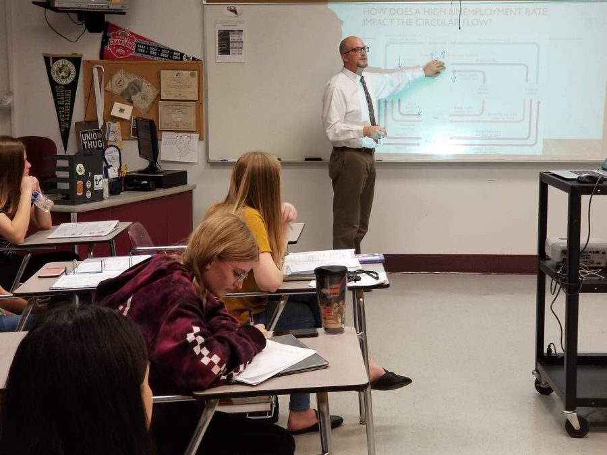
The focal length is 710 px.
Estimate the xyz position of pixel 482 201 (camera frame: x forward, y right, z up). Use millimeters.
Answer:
(5395, 1369, 196)

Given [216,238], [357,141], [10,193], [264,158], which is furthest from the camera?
[357,141]

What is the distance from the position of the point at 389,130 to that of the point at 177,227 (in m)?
1.75

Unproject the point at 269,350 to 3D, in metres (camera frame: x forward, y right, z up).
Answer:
(1.88, -0.09, -0.33)

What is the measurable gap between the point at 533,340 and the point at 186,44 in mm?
3290

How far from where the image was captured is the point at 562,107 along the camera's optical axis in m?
5.20

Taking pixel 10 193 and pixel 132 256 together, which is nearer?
pixel 132 256

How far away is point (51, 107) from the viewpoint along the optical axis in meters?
5.50

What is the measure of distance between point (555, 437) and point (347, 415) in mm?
822

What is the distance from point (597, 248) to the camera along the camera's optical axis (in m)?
2.85

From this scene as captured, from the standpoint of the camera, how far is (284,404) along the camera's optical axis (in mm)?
3105

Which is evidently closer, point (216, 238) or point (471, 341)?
point (216, 238)

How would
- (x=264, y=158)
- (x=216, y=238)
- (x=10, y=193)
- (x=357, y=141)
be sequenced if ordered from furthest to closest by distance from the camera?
(x=357, y=141)
(x=10, y=193)
(x=264, y=158)
(x=216, y=238)

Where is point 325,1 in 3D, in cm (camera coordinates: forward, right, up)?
(519, 16, 167)

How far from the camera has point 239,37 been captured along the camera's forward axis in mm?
5277

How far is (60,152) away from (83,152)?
5.14 feet

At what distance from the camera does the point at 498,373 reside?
11.2 feet

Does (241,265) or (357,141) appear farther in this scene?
(357,141)

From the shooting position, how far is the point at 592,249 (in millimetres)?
2854

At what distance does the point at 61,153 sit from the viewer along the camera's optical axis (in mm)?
5547

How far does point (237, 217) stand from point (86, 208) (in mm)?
2439

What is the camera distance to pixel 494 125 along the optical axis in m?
5.27

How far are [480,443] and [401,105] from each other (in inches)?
123
